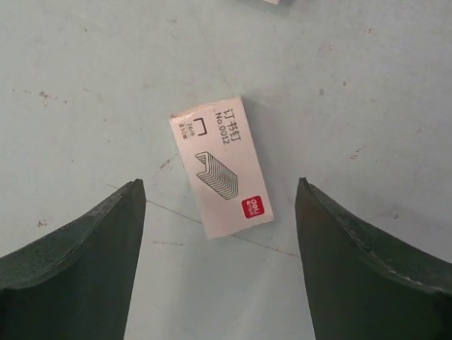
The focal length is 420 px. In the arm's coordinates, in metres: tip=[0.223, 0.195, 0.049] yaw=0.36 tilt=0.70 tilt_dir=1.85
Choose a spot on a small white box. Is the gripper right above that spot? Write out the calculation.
Small white box: pixel (212, 132)
Going straight down, the gripper lands at: (215, 175)
Error right in the image ≈ -0.001 m
Error up in the image ≈ 0.018 m
Image right, in the arm's axes = (cos(yaw), sin(yaw)) = (cos(0.36), sin(0.36)) = (0.936, 0.352)
Image up, in the arm's axes = (-sin(yaw), cos(yaw)) = (-0.352, 0.936)
Move = error right * image right + error up * image up = -0.001 * (0.936, 0.352) + 0.018 * (-0.352, 0.936) = (-0.007, 0.016) m
New position = tip + move = (0.223, 0.195) + (-0.007, 0.016) = (0.216, 0.211) m
Length of the move = sqrt((-0.007)^2 + 0.016^2) = 0.017 m
Lined up (within 0.02 m)? 0.017 < 0.02, so yes
